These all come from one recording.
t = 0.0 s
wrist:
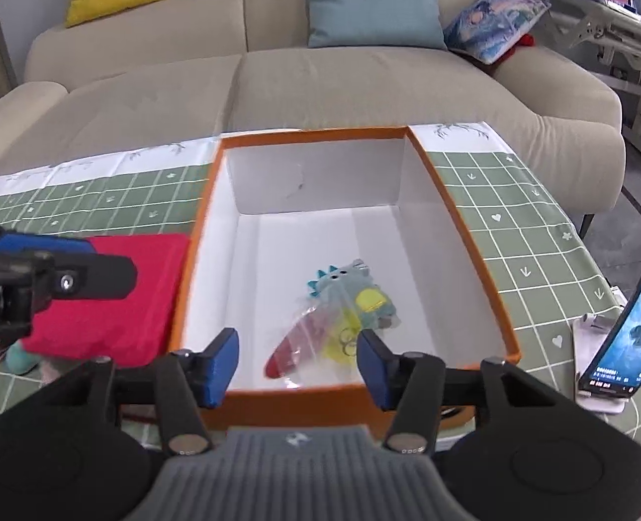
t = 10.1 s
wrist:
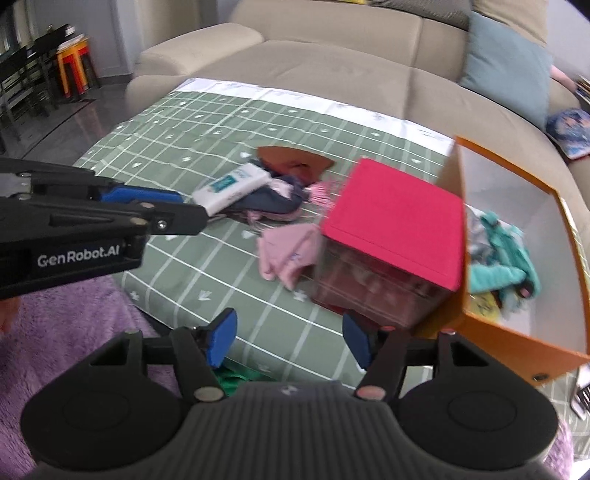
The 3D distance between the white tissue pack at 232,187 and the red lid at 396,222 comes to 20.9cm.
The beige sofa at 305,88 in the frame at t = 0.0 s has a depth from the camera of 74.3cm.
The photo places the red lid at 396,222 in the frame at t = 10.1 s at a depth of 21.3cm.
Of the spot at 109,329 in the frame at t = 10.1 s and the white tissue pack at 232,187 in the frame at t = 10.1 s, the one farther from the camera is the white tissue pack at 232,187 in the frame at t = 10.1 s.
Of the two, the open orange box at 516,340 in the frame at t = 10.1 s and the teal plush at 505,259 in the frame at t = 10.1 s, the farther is the teal plush.
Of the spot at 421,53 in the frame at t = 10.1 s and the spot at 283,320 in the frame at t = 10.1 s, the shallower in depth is the spot at 283,320 in the frame at t = 10.1 s.
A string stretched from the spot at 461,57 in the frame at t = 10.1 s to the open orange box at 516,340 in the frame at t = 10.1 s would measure 121.1cm.
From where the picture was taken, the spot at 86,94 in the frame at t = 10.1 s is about 177.8cm away.
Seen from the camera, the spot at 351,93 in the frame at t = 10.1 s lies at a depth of 62.8cm.
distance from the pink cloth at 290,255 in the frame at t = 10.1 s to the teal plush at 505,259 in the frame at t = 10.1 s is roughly 27.8cm
